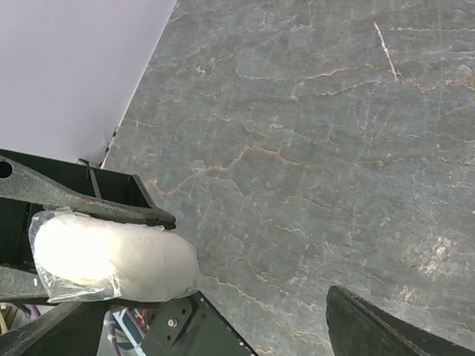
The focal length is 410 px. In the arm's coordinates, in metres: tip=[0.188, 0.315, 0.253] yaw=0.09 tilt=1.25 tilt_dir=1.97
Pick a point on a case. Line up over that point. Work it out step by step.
Case: at (112, 259)
Spot straight below the gripper: (214, 295)
Offset right in the picture ≈ -0.007 m
Offset up in the picture ≈ 0.008 m
Picture right, in the arm's axes = (cos(yaw), sin(yaw)) = (cos(0.09), sin(0.09)) = (0.996, 0.090)
Picture up, in the arm's axes = (-sin(yaw), cos(yaw)) = (-0.090, 0.996)
Move = offset right × picture right + offset up × picture up = -0.007 × (0.996, 0.090) + 0.008 × (-0.090, 0.996) = (-0.008, 0.007) m
New position = tip + move = (0.188, 0.315) + (-0.008, 0.007) = (0.180, 0.322) m
Length of the move = √((-0.008)² + 0.007²) = 0.011 m
Lined up before the move (within 0.02 m)? 0.011 < 0.02, so yes
